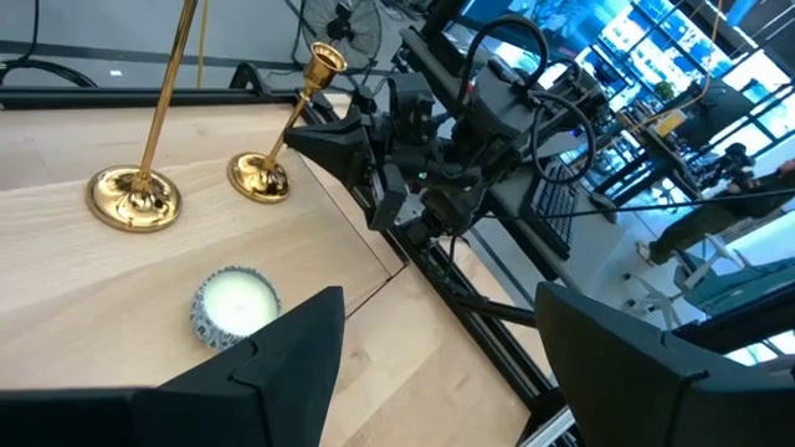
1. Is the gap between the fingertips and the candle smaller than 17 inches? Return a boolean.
true
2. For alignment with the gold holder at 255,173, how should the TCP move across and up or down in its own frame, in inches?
left by 6.4 inches, down by 1.3 inches
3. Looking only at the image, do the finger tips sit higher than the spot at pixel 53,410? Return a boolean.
true
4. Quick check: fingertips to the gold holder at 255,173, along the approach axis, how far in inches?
12.3 inches
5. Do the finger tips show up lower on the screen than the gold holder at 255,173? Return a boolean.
true
